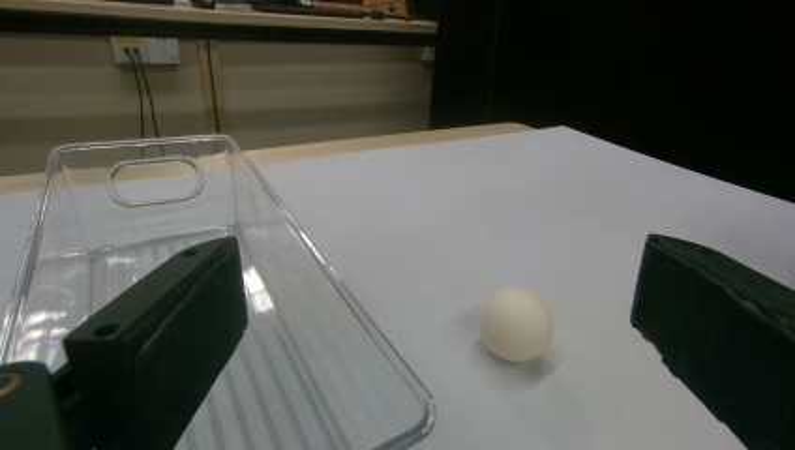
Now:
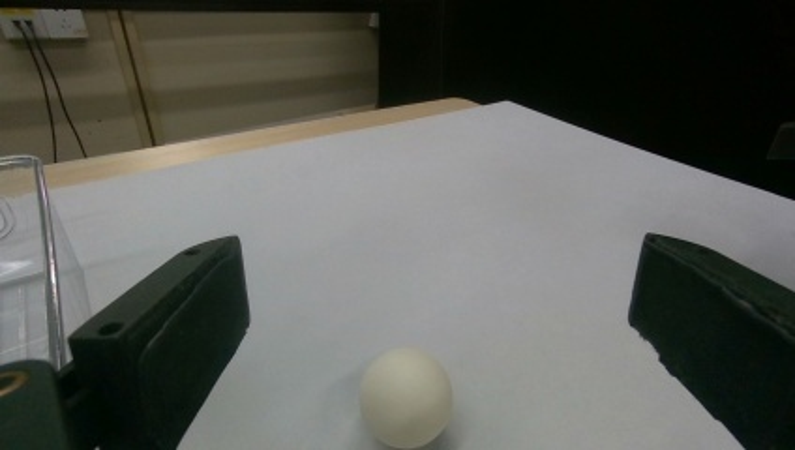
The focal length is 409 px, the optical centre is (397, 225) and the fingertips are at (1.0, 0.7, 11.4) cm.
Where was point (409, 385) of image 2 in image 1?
[522, 312]
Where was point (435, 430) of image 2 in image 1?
[539, 349]
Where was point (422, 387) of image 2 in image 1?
[532, 315]
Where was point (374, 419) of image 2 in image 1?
[492, 336]
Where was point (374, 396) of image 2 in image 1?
[494, 317]
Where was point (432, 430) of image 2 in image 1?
[537, 349]
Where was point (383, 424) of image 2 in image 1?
[500, 340]
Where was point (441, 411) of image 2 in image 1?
[544, 335]
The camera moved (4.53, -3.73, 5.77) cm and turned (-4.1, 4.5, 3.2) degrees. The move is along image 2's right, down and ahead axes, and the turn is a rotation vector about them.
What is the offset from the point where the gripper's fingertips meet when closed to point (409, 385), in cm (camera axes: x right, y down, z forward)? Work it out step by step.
Same point in image 1: (522, 312)
Lens distortion: small
Without the rotation = (522, 312) rotated by (4.1, -4.5, -3.2) degrees = (490, 274)
Disparity in y = 274 − 385 = -111 px
Pixels from centre = 274 − 225 = 49 px
Depth = (focal length × move down − pixels from centre × move ahead) / disparity = (409 × (-3.73) − 49 × 5.77) / (-111) = (-1525.57 − 282.73) / (-111) = -1808.3 / (-111) = 16.3 cm
Right of the camera = (x − centre x) × depth / focal length = (409 − 397) × 16.3 / 409 = 0.5 cm
Down from the camera = (y − centre y) × depth / focal length = (385 − 225) × 16.3 / 409 = 6.4 cm
Offset = (right, down, depth) − fingertips = (0.5, 6.4, 16.3) − (1.0, 0.7, 11.4) = (-0.5, 5.7, 4.9) cm
Between the fingers? no
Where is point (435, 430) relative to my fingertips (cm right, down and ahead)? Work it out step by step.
Same point in image 1: (539, 349)
Lens distortion: small
Without the rotation = (539, 349) rotated by (4.1, -4.5, -3.2) degrees = (507, 308)
Disparity in y = 308 − 430 = -122 px
Pixels from centre = 308 − 225 = 83 px
Depth = (focal length × move down − pixels from centre × move ahead) / disparity = (409 × (-3.73) − 83 × 5.77) / (-122) = (-1525.57 − 478.91) / (-122) = -2004.48 / (-122) = 16.4 cm
Right of the camera = (x − centre x) × depth / focal length = (435 − 397) × 16.4 / 409 = 1.5 cm
Down from the camera = (y − centre y) × depth / focal length = (430 − 225) × 16.4 / 409 = 8.2 cm
Offset = (right, down, depth) − fingertips = (1.5, 8.2, 16.4) − (1.0, 0.7, 11.4) = (0.5, 7.5, 5.0) cm
Between the fingers? no
